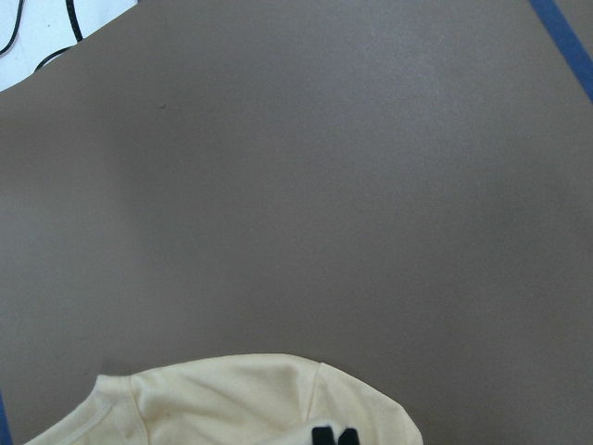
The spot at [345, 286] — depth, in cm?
23.1 centimeters
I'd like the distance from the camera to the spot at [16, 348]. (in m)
0.287 meters
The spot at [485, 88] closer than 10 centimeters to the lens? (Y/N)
N
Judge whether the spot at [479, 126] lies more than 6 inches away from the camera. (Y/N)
Y
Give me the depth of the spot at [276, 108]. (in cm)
25.5 centimeters
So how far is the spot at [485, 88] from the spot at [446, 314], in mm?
119 millimeters
